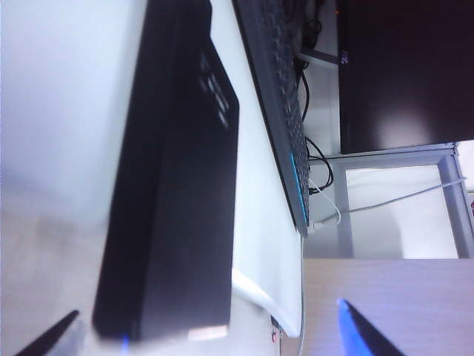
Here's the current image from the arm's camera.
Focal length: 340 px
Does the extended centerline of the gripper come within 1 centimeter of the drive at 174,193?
no
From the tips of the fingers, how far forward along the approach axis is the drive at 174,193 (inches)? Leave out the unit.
1.0
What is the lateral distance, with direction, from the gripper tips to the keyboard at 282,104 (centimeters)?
4.6 to the right
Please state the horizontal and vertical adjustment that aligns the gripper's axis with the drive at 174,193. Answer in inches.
0.5 to the left, 1.0 up
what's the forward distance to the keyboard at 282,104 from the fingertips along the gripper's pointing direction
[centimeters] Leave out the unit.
26.5
